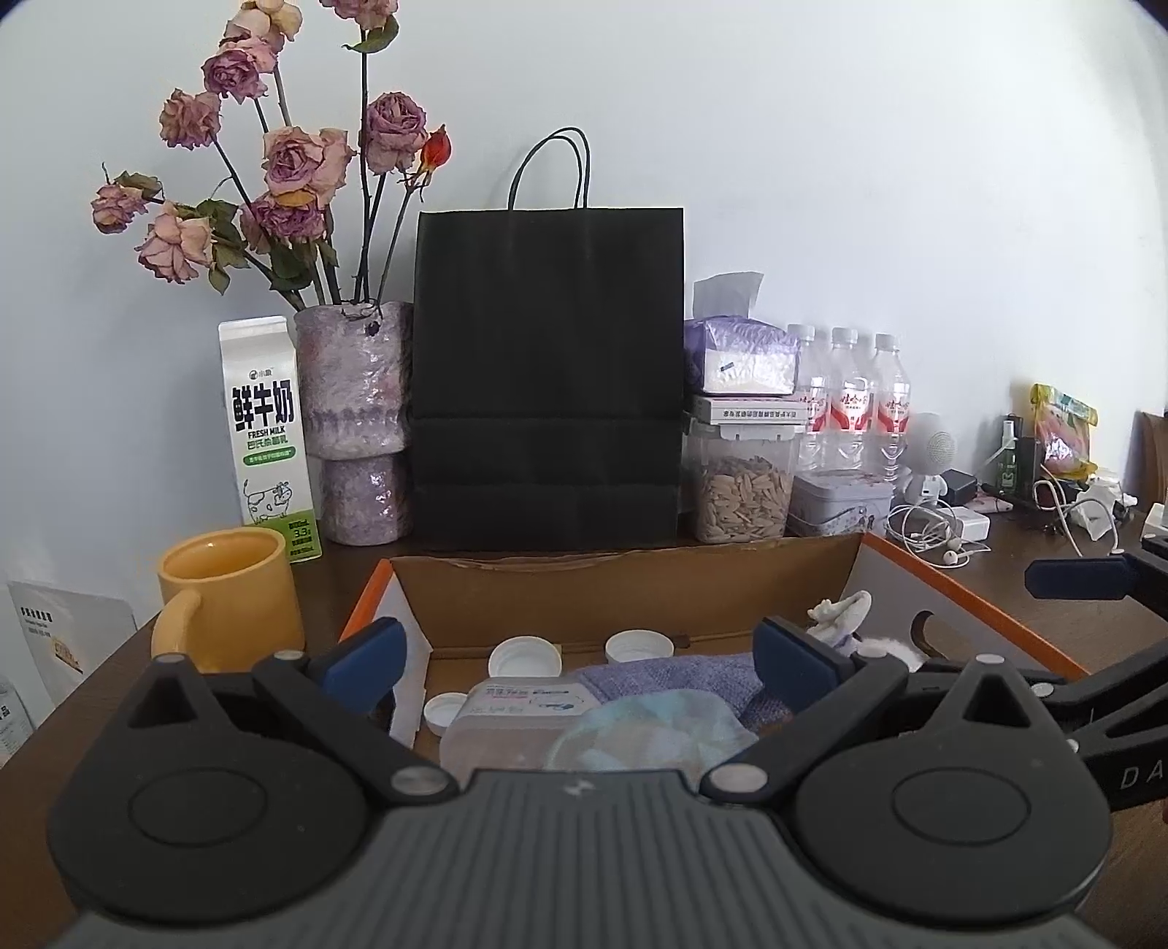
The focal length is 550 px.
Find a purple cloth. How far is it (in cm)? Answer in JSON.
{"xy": [728, 677], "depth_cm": 18.2}
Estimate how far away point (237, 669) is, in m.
0.274
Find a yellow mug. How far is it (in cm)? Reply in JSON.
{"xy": [228, 591], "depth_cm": 26.4}
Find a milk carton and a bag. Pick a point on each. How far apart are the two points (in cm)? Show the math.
Milk carton: pixel (261, 387), depth ≈ 41.6 cm
Bag: pixel (549, 363), depth ≈ 48.6 cm
Difference across the image ≈ 25.4 cm
Depth difference = 48.6 − 41.6 = 7.0 cm
Distance = √(difference across the image² + depth difference²) = √(25.4² + 7.0²) = 26.3 cm
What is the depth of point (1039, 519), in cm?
55.2
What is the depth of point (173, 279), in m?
0.338
